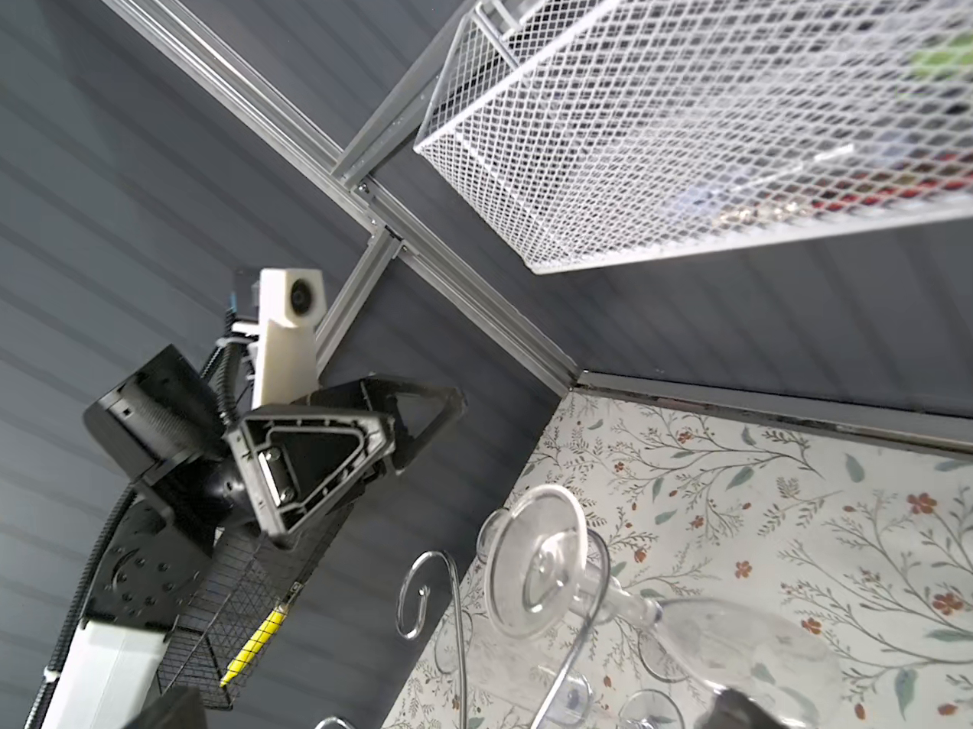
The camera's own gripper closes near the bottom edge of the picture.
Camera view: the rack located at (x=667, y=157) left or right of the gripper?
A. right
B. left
A
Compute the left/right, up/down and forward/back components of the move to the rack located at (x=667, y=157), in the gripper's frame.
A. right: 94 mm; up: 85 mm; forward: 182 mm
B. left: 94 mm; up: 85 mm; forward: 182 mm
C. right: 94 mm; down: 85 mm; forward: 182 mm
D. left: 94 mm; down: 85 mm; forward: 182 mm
A
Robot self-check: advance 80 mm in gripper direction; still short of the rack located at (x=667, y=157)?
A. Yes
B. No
A
